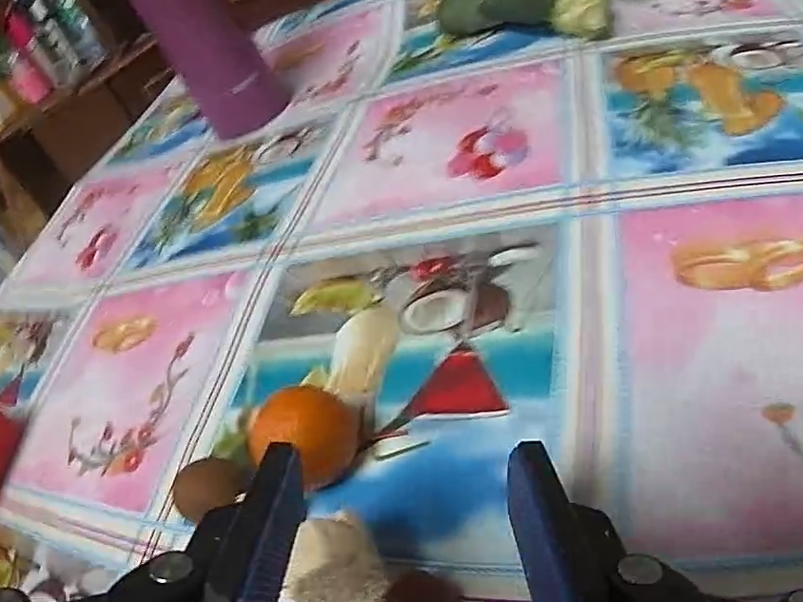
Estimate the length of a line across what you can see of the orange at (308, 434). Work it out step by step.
True size ≈ 3.1 cm
Endpoints: (258, 409), (353, 458)
Size in pixels = sqrt((353 - 258)^2 + (458 - 409)^2) = 107 px
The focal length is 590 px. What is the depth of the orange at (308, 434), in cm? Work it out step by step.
Depth = focal length * true size / size in pixels = 590 * 3.1 / 107 = 17.1 cm
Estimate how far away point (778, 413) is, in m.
0.13
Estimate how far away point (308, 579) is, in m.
0.13
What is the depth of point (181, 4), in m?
0.34
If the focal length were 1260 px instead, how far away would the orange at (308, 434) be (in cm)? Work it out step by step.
Depth = focal length * true size / size in pixels = 1260 * 3.1 / 107 = 36.5 cm
